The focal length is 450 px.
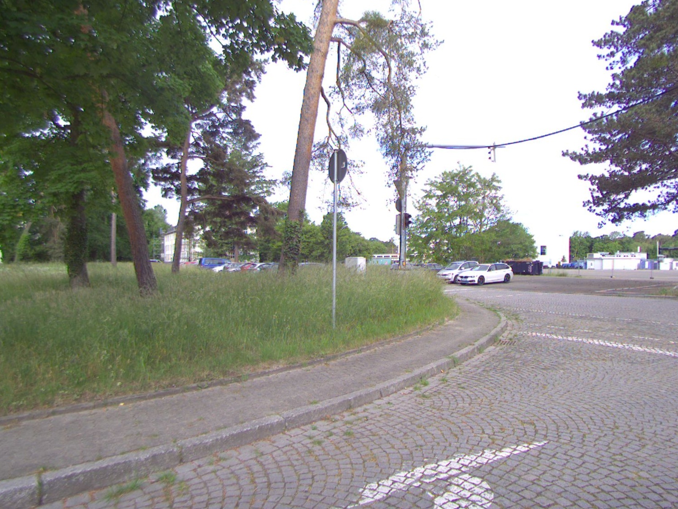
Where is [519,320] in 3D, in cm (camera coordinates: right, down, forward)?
(485, 170, 1197)

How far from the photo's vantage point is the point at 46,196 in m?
13.8

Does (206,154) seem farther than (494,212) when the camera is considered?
No

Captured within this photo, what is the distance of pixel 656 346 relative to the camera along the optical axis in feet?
26.8

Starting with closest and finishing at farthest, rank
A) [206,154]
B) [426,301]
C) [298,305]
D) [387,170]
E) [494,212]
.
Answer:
[298,305] → [426,301] → [387,170] → [206,154] → [494,212]

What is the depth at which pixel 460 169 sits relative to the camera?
42.4 metres

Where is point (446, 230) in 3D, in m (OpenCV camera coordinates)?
(9.89, -2.11, 41.18)

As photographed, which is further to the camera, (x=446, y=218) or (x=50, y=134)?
(x=446, y=218)

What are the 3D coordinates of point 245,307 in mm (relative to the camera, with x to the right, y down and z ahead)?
(-1649, 903, 7909)

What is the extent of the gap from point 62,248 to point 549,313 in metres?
16.5

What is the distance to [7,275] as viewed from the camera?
1580 centimetres

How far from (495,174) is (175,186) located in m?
29.7

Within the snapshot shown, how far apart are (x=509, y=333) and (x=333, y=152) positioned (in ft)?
17.7

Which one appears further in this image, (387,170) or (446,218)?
(446,218)

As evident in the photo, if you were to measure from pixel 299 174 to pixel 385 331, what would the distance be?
7.26 meters

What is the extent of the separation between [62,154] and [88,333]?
40.0 ft

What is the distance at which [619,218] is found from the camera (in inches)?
1121

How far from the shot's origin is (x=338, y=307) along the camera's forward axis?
7.86 meters

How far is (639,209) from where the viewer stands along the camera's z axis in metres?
27.2

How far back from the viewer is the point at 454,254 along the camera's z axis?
40.1 meters

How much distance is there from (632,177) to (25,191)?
2881 centimetres

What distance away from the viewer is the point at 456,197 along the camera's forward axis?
42336 mm

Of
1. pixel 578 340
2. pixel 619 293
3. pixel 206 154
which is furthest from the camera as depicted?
pixel 206 154
